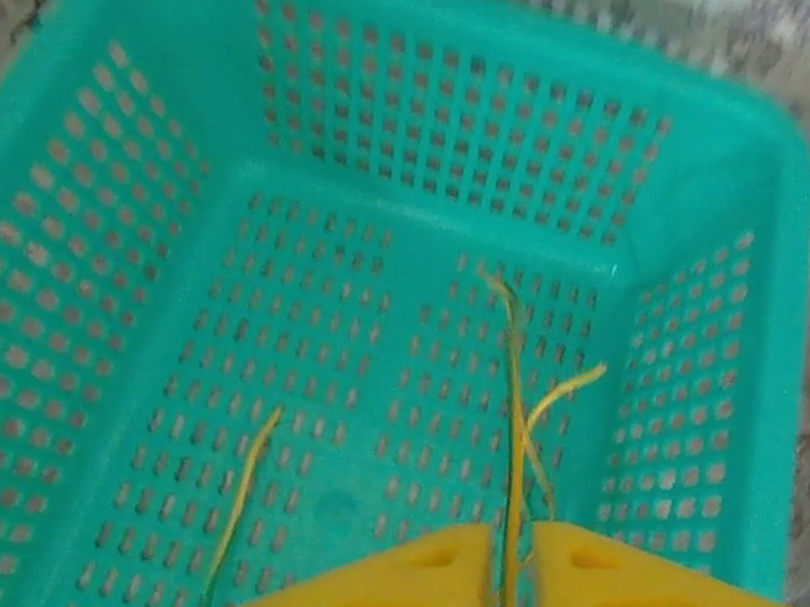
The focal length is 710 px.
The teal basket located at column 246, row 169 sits 10.9 in from the gripper's fingertips.
